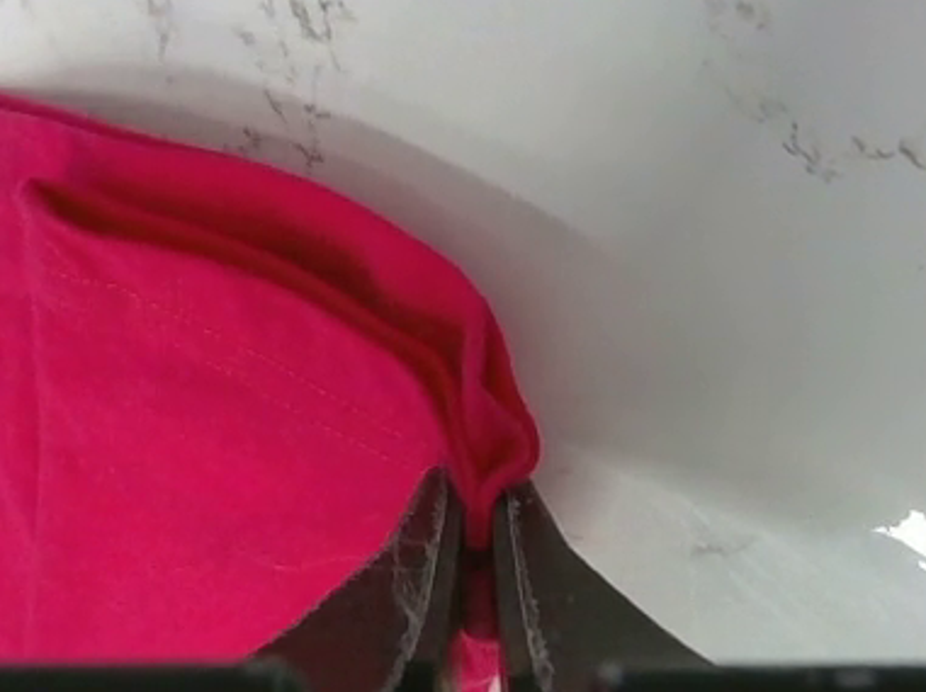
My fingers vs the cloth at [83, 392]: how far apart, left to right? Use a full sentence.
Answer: Relative to the jaws, the side-to-side position of the cloth at [83, 392] is 3 in left.
